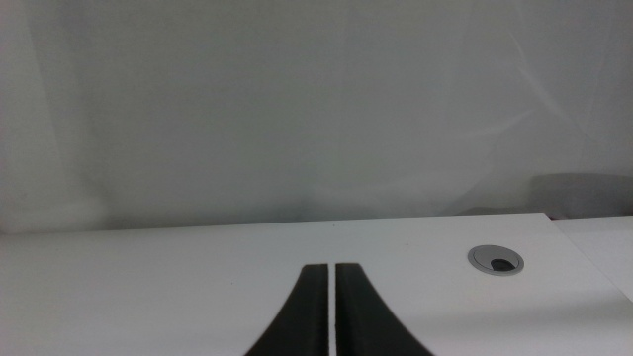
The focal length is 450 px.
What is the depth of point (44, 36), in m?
0.49
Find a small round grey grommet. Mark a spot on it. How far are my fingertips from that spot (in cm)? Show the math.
Where the fingertips would meet: at (337, 301), depth ≈ 11.9 cm
Small round grey grommet: at (496, 260), depth ≈ 48.7 cm
Forward = object depth - fingertip depth = 48.7 - 11.9 = 36.8 cm
Right of the fingertips ≈ 19.5 cm
Down from the fingertips ≈ 5.5 cm
Distance = sqrt(forward^2 + right^2 + down^2) = sqrt(36.8^2 + 19.5^2 + 5.5^2) = 42.0 cm
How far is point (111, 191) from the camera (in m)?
0.57
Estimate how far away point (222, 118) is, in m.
0.54
